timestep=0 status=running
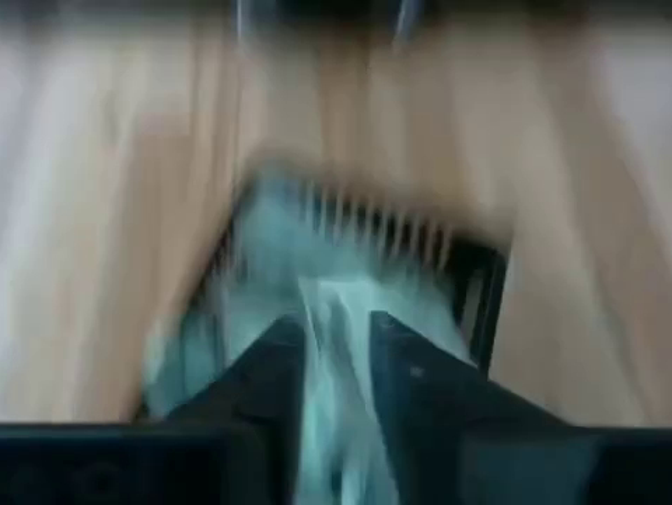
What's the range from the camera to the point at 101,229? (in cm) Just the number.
25.1

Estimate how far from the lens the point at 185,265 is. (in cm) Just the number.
24.4

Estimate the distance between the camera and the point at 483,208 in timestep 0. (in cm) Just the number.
27.1

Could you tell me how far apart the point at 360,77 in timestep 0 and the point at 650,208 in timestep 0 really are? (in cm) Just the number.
19.6

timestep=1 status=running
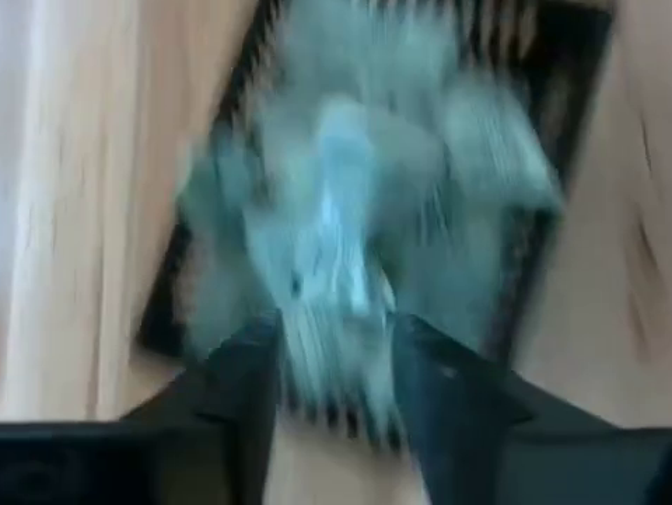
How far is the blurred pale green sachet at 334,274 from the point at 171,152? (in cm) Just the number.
11.8

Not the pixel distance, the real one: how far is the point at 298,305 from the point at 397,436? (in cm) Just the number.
5.0

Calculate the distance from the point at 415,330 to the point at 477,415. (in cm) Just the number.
3.0

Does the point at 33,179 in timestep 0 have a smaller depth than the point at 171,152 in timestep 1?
no

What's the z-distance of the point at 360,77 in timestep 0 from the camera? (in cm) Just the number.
31.8

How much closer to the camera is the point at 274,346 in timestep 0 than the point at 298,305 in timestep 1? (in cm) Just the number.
5.2

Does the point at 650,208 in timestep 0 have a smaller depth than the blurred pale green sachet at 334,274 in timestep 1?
no

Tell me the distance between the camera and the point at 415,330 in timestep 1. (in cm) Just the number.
9.7

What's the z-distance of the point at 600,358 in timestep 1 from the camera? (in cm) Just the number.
18.2

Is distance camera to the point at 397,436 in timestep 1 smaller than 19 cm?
yes

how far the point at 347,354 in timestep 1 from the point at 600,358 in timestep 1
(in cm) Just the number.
10.8

